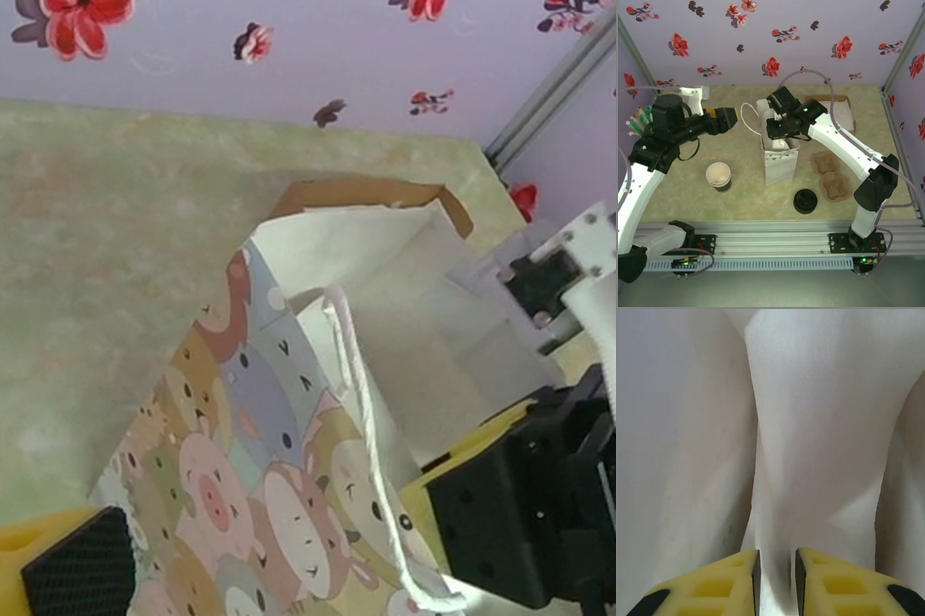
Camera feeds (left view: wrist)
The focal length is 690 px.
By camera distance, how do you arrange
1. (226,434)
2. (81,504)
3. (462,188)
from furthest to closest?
1. (462,188)
2. (81,504)
3. (226,434)

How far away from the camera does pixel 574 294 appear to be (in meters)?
0.208

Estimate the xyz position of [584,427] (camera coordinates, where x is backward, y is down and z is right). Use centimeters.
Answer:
(-22.9, 4.1, 9.6)

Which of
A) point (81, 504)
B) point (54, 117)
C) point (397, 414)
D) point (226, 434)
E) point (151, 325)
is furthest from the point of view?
point (54, 117)

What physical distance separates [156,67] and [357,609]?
1.724ft

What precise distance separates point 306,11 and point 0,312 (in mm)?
375

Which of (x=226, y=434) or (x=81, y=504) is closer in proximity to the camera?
(x=226, y=434)

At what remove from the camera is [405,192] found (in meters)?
0.727

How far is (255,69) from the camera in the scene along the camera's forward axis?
0.681m

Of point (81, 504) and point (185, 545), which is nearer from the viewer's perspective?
point (185, 545)

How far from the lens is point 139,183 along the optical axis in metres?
0.622

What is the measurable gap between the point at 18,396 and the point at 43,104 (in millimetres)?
281

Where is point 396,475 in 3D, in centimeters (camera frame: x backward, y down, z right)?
(-24.7, 6.0, 3.2)

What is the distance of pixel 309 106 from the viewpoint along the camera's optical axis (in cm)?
75.4

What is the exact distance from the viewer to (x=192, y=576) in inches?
13.93

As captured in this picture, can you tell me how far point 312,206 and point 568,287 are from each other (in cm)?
46.9

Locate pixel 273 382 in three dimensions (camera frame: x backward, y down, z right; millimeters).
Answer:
(-263, 27, -12)

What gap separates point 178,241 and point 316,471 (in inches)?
15.21

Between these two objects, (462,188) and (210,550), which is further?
(462,188)

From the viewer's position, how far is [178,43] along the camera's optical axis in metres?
0.620

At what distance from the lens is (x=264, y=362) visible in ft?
0.871

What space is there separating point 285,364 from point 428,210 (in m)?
0.114

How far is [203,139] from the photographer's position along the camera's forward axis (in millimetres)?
690
